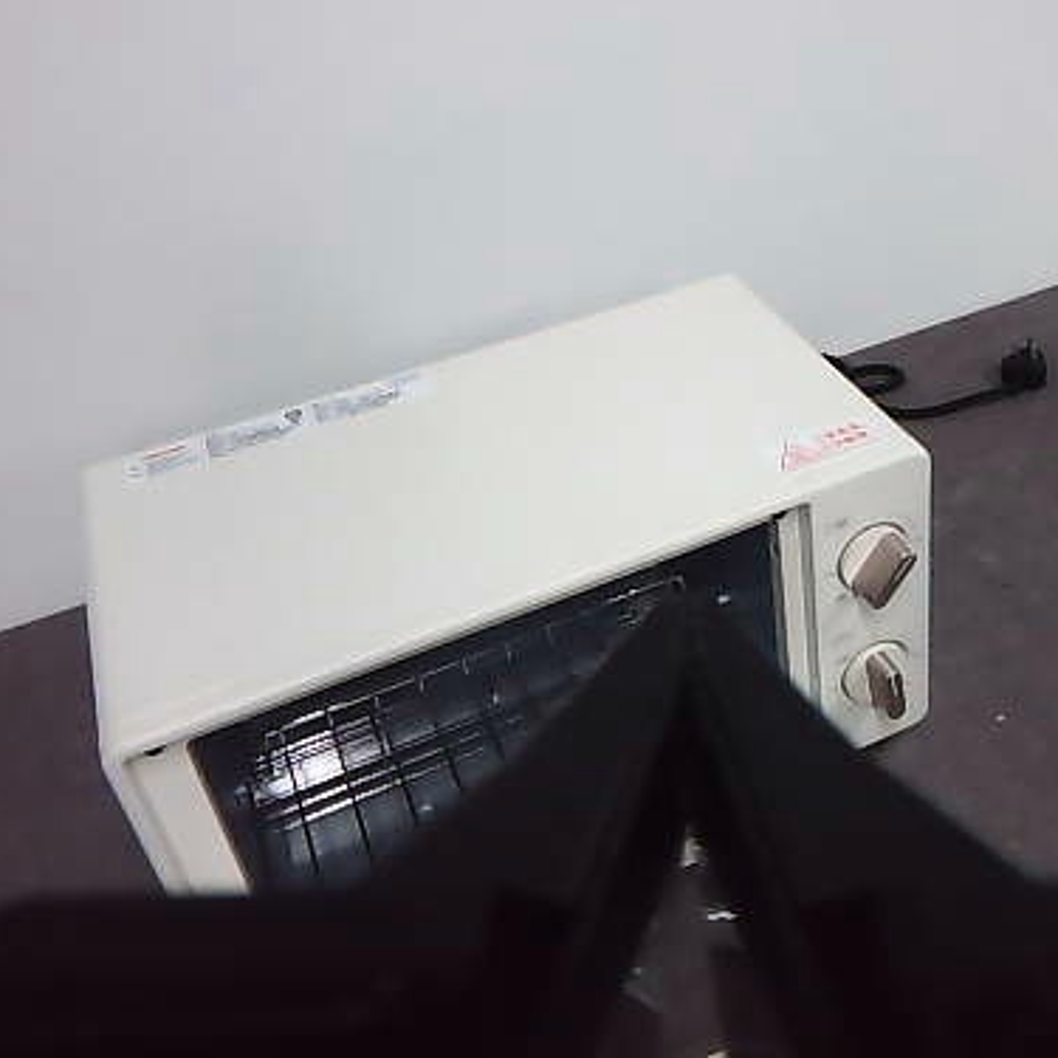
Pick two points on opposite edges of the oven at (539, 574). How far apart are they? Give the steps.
Actual size ≈ 35.9 cm
Opposite edges: (93, 682), (932, 480)
Size in the image = sqrt((932 - 93)^2 + (682 - 480)^2) = 863 px
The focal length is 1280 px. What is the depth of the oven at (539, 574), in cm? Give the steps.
Distance = focal length * actual size / size in the image = 1280 * 35.9 / 863 = 53.2 cm
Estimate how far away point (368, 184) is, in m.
0.81
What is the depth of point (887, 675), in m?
0.62
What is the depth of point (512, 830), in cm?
8.5
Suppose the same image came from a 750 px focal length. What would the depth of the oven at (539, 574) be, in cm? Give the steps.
Distance = focal length * actual size / size in the image = 750 * 35.9 / 863 = 31.2 cm
